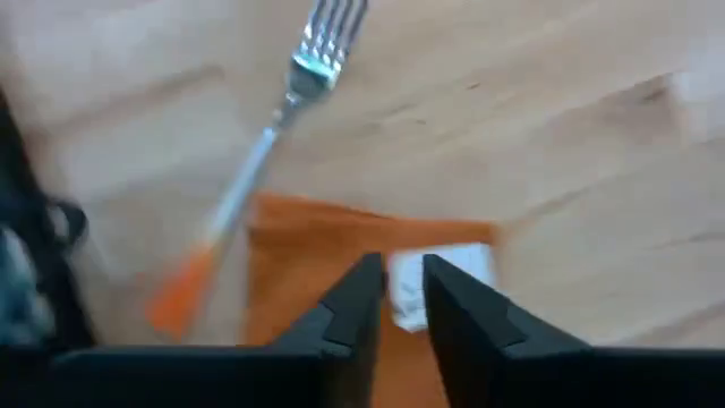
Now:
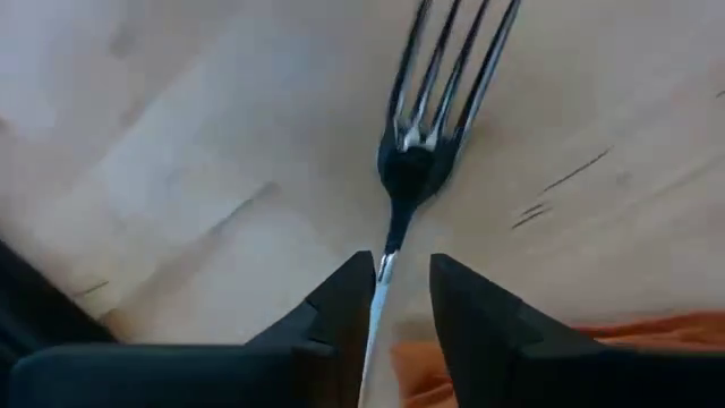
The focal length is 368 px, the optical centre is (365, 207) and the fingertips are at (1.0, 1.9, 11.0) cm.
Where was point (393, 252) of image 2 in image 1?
[279, 131]
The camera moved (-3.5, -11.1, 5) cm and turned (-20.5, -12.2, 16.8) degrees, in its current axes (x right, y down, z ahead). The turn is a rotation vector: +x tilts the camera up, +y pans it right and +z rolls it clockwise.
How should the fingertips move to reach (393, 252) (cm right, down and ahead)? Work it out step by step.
Match in image 1: (279, 131)
Lens distortion: small
Corrected for the turn = (279, 131) rotated by (20.5, 12.2, -16.8) degrees = (312, 4)
Parallax in y = 4 − 252 = -248 px
Pixels from centre = 4 − 207 = -203 px
Depth = (focal length × move down − pixels from centre × move ahead) ÷ parallax = (368 × (-11.1) − (-203) × 5) ÷ (-248) = (-4084.8 − (-1015)) ÷ (-248) = -3069.8 ÷ (-248) = 12.4 cm
Right of the camera = (x − centre x) × depth ÷ focal length = (393 − 365) × 12.4 ÷ 368 = 0.9 cm
Down from the camera = (y − centre y) × depth ÷ focal length = (252 − 207) × 12.4 ÷ 368 = 1.5 cm
From the fingertips = (right, down, depth) − fingertips = (0.9, 1.5, 12.4) − (1.0, 1.9, 11.0) = (-0.1, -0.4, 1.4) cm
Is that point where the fingertips would close? maybe
